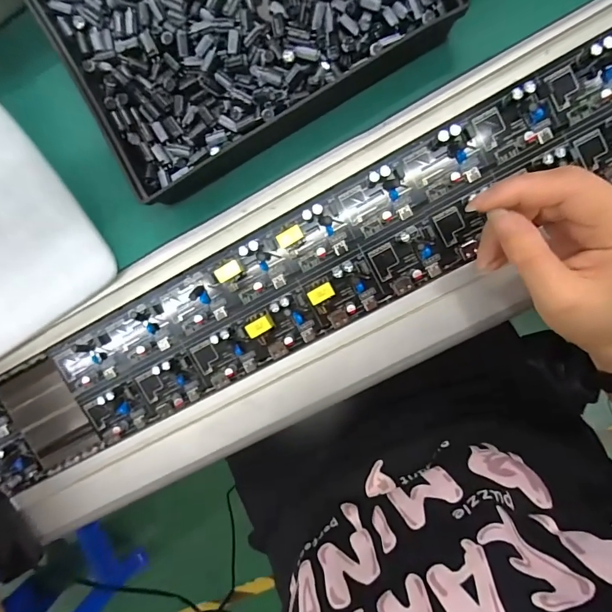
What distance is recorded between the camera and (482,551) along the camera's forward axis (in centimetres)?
22.5

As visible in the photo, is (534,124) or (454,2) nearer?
(454,2)

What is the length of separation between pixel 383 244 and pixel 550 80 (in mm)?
150

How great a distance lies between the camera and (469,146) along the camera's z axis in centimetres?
27.2

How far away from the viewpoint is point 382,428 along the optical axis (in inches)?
17.95

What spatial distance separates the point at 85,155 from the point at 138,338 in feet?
0.45

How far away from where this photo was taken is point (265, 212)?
287mm

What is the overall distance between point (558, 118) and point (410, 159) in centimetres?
10.0

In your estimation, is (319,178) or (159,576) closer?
(319,178)

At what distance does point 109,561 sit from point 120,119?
1250 mm

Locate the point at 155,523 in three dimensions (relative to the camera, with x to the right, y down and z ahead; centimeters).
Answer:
(-44.5, 64.2, 117.0)

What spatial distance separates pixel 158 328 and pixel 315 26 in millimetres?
235

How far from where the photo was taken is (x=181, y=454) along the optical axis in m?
0.31

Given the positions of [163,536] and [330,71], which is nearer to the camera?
[330,71]

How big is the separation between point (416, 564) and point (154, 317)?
248 millimetres

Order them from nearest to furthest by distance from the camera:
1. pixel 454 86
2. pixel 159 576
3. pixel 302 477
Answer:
1. pixel 454 86
2. pixel 302 477
3. pixel 159 576

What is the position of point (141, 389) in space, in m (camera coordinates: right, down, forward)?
(-0.132, 0.067, 0.317)

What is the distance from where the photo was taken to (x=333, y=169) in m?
0.28

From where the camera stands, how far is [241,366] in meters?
0.31

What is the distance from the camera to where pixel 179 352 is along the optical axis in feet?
1.01

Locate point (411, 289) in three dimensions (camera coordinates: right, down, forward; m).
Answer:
(0.076, -0.012, 0.284)

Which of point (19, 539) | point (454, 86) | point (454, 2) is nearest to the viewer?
point (454, 2)

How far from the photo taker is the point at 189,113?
25.7 centimetres
